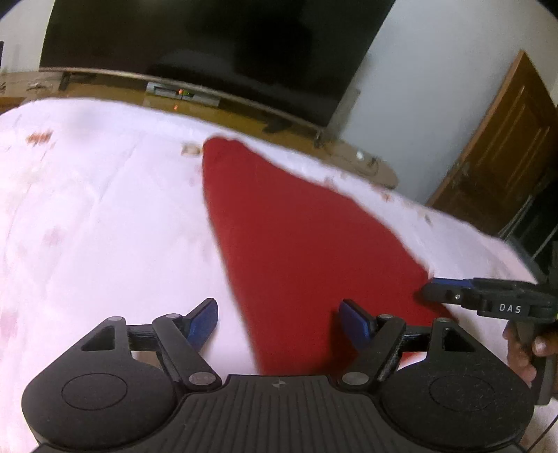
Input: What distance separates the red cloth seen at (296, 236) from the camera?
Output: ~24.2 centimetres
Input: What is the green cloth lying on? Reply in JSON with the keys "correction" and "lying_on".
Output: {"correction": "The cloth is red, not green.", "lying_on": "a pale patterned sheet"}
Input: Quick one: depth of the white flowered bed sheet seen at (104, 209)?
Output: ~17.4 centimetres
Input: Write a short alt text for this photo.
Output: Grippers working with a folded cloth on a pale patterned sheet.
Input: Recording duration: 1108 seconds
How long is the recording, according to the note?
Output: The recording lasts 1108 seconds.
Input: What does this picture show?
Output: A dark gripper reaches over a pale patterned sheet where a folded cloth lies, while a hand holds another black device at the right side.
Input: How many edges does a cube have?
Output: Twelve edges
